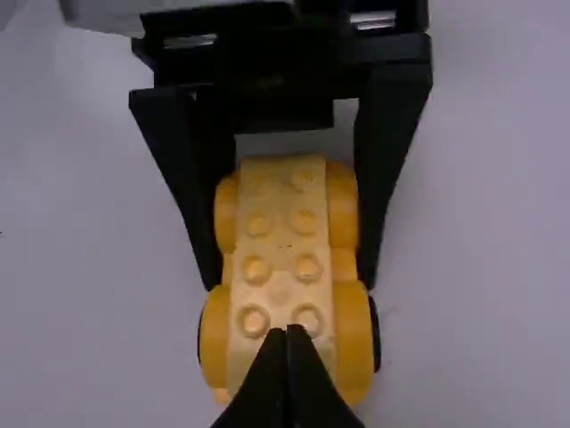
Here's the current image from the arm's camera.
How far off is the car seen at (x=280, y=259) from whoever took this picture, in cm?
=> 12
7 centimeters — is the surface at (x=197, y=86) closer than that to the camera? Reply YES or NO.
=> NO
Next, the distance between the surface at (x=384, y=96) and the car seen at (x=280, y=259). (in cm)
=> 6
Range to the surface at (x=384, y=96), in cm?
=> 11
